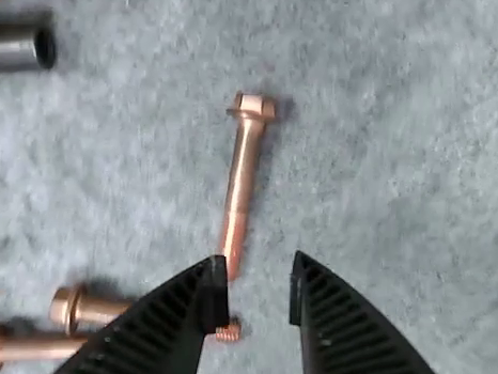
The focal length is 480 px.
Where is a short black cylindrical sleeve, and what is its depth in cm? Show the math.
Location: (1, 44)
Opposite edges: (0, 24), (0, 72)
Span in pixels = 72 - 24 = 48 px
Real span ≈ 1.8 cm
Depth = focal length · real span / span in pixels = 480 · 1.8 / 48 = 18.0 cm
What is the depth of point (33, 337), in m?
0.202
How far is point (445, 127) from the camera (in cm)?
19.3
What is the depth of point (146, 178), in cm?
19.9
